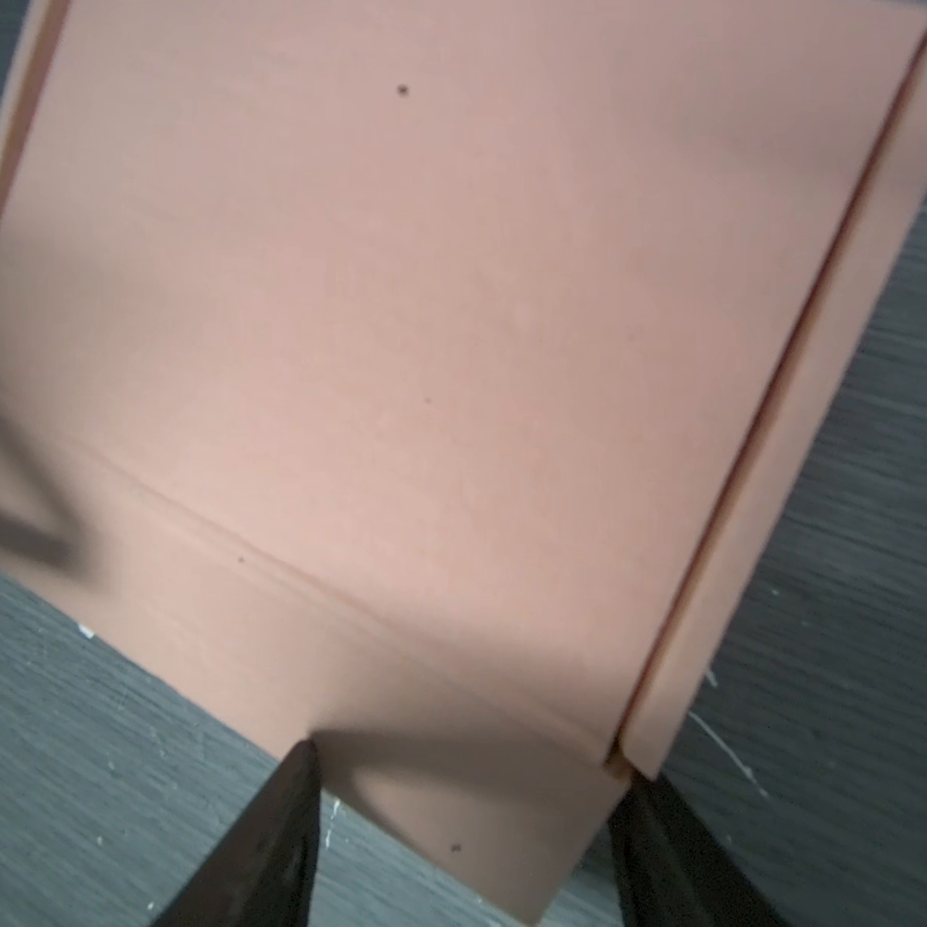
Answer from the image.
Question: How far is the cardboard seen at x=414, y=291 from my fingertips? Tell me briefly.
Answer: That's about 7.8 centimetres.

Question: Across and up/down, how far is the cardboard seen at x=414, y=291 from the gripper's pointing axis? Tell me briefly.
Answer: Go 0.7 centimetres to the left and 7.4 centimetres up.

